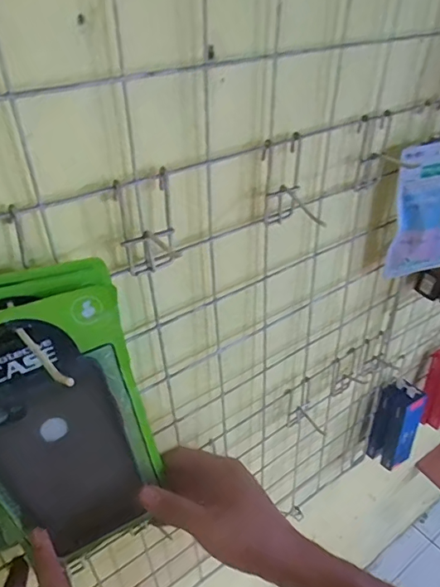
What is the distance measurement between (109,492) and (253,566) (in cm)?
24.7

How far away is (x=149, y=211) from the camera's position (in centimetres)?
34.9

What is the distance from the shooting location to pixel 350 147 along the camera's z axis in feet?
1.45

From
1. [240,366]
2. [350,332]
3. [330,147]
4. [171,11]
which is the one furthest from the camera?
[350,332]

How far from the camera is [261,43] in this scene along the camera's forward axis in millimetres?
341

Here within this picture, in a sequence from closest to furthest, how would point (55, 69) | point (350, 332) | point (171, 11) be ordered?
point (55, 69) < point (171, 11) < point (350, 332)

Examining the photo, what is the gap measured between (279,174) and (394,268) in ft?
0.68

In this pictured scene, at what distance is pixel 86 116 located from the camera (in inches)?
11.56

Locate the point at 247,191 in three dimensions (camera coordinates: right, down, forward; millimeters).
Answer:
(23, -79, 395)

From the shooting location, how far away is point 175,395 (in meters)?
0.45

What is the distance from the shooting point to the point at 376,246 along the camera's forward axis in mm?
549

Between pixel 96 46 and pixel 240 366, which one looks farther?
pixel 240 366

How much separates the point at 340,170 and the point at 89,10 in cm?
25.4

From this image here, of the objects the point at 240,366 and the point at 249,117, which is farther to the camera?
the point at 240,366

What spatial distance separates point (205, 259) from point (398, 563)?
1539 mm

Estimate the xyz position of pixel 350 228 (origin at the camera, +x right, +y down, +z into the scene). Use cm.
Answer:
(13.4, -6.5, 49.4)

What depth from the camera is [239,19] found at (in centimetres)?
32.7

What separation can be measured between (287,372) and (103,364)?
309mm

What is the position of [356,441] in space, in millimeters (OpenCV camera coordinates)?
(237, 256, 789)

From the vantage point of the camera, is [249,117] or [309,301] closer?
[249,117]

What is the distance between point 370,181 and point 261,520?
0.32 meters

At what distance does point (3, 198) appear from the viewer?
0.947 feet

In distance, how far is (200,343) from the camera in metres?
0.44
